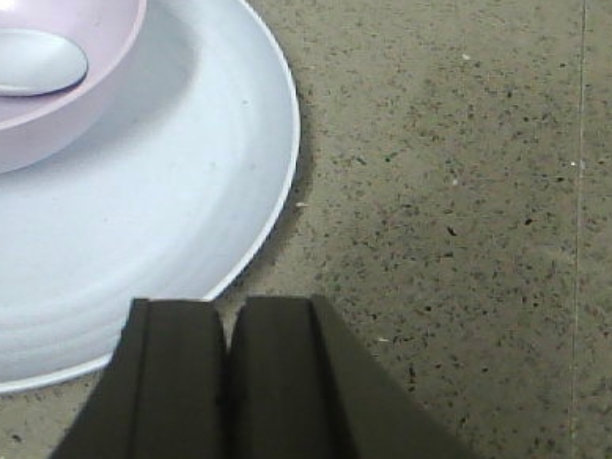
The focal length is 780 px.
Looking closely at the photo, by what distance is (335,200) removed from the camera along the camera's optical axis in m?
0.317

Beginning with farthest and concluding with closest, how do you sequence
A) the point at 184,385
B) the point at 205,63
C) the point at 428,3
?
the point at 428,3 > the point at 205,63 > the point at 184,385

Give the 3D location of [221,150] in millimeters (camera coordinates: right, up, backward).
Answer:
(-34, 32, -312)

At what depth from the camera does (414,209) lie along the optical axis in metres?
0.321

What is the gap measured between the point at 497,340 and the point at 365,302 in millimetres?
48

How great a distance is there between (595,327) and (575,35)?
6.31 inches

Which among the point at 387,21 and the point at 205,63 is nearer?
the point at 205,63

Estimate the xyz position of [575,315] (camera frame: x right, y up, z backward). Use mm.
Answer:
(99, -31, -309)

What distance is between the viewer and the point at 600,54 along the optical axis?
1.282 ft

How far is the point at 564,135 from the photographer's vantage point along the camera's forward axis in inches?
14.04

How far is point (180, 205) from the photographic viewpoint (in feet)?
0.972

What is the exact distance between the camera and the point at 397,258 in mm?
308

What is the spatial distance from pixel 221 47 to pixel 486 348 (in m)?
0.161

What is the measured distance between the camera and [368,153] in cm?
33.3

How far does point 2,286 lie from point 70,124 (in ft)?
0.204

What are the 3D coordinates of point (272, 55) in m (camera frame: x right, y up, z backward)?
(-0.013, 0.071, -0.315)

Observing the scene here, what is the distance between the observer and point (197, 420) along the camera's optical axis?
0.283 ft

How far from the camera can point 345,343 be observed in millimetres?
101

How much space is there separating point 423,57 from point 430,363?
0.153 m

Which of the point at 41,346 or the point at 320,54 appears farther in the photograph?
the point at 320,54

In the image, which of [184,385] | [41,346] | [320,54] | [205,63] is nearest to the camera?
[184,385]

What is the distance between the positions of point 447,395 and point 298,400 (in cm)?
19.8

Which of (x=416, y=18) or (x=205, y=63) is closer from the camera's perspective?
(x=205, y=63)
